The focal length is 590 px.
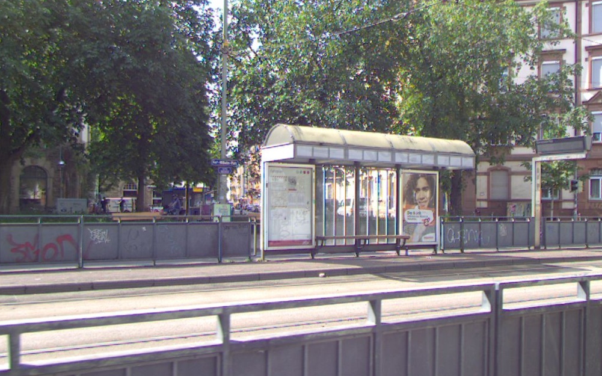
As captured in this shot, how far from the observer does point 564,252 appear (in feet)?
52.1

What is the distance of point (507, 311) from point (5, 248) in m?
8.41

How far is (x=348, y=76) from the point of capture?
93.2 feet

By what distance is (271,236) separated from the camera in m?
13.3

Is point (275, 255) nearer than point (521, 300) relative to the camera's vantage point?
No

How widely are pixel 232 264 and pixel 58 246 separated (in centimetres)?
325

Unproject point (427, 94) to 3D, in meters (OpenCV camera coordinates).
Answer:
(5.20, -3.71, 24.63)

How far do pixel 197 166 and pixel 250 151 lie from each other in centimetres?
280

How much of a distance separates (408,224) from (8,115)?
1701 centimetres

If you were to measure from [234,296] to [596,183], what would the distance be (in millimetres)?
38397

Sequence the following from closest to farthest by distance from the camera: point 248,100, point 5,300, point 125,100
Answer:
point 5,300
point 125,100
point 248,100

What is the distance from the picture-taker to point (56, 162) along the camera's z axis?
38246 mm

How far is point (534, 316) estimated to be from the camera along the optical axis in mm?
7600

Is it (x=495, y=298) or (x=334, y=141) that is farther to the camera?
(x=334, y=141)

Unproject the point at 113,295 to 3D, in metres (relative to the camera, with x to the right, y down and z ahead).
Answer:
(-2.78, 1.54, 8.70)

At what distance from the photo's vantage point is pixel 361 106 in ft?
76.6

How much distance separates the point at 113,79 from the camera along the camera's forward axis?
19.0 m

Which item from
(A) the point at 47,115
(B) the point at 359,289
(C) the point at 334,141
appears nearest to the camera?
(B) the point at 359,289

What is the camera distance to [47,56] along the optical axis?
20900mm

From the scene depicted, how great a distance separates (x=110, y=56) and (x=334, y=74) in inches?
342

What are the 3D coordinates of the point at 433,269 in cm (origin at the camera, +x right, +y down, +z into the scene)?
(280, 165, 1258)

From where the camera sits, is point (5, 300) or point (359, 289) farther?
point (359, 289)

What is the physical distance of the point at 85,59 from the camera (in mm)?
20594
